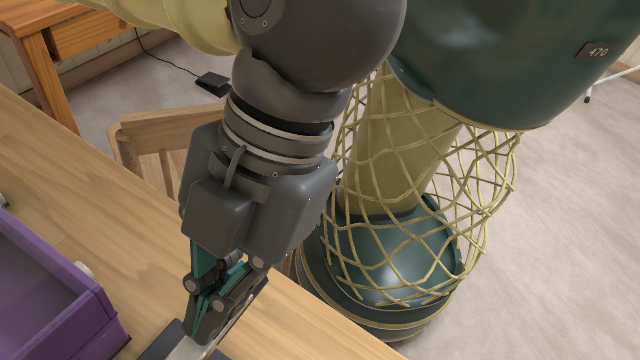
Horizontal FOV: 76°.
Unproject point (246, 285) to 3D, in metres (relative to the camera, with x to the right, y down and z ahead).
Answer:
(-0.048, 0.069, 0.266)

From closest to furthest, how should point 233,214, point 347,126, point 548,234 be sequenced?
point 233,214
point 347,126
point 548,234

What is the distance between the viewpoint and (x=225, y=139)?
222 millimetres

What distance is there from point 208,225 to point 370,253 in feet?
3.697

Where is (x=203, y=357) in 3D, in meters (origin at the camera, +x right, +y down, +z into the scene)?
(-0.092, 0.140, 0.321)

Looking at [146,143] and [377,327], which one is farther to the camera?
[377,327]

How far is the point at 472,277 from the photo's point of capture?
157.4 cm

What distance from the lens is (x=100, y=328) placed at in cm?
36.6

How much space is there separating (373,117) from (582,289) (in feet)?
4.249

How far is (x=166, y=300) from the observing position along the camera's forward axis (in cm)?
46.5

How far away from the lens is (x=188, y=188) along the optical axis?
0.814ft

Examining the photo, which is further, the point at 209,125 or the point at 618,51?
the point at 618,51

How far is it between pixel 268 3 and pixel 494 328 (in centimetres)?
155.7

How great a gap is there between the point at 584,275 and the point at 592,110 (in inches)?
50.46

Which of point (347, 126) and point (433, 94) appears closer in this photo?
point (433, 94)

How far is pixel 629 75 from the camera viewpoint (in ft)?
9.125

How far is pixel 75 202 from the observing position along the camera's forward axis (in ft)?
1.721

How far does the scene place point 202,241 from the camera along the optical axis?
8.94 inches

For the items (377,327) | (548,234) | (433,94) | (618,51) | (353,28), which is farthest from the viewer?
(548,234)

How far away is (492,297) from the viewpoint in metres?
1.533

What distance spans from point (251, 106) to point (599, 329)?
5.914 feet

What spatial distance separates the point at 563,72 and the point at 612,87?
8.630ft

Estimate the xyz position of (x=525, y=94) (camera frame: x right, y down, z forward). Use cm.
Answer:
(33.7, -14.0, 66.9)
